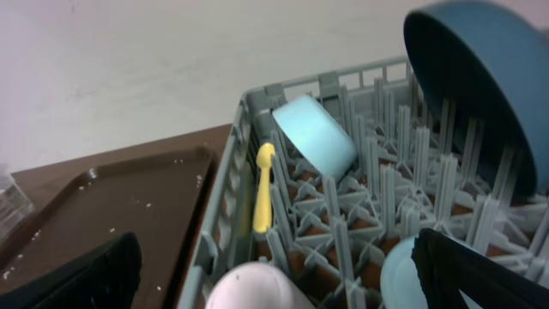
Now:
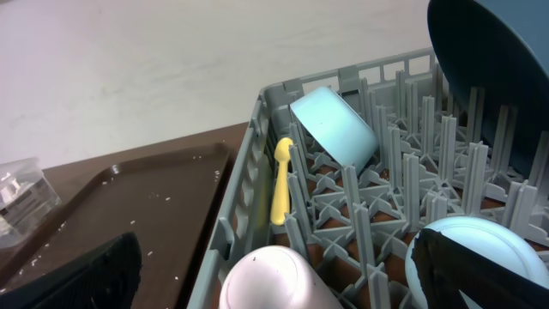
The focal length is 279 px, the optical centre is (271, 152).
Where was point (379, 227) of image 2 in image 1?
[357, 234]
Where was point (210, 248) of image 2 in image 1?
[194, 264]
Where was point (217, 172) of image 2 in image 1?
[199, 176]
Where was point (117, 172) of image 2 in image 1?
[94, 176]
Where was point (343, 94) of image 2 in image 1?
[324, 99]
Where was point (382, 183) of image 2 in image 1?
[360, 189]
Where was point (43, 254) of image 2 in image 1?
[16, 266]
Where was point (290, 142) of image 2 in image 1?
[272, 150]
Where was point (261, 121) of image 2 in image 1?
[243, 127]
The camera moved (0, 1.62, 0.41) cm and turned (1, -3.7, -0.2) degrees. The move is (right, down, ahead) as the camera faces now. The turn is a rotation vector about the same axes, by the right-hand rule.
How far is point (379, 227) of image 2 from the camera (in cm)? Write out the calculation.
In image 1: (357, 234)
Lens distortion: small
Corrected for the turn = (357, 234) rotated by (-1, 3.7, 0.2) degrees = (377, 242)
Shift in y = 242 − 227 = 15 px
Pixels from centre = 242 − 152 = 90 px
Depth = (focal length × move down − pixels from centre × move ahead) / shift = (279 × 1.62 − 90 × 0.41) / 15 = (451.98 − 36.9) / 15 = 415.08 / 15 = 27.7 cm
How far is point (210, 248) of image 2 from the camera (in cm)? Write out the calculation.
In image 1: (194, 264)
Lens distortion: small
Corrected for the turn = (194, 264) rotated by (-1, 3.7, 0.2) degrees = (212, 268)
Shift in y = 268 − 248 = 20 px
Pixels from centre = 268 − 152 = 116 px
Depth = (focal length × move down − pixels from centre × move ahead) / shift = (279 × 1.62 − 116 × 0.41) / 20 = (451.98 − 47.56) / 20 = 404.42 / 20 = 20.2 cm
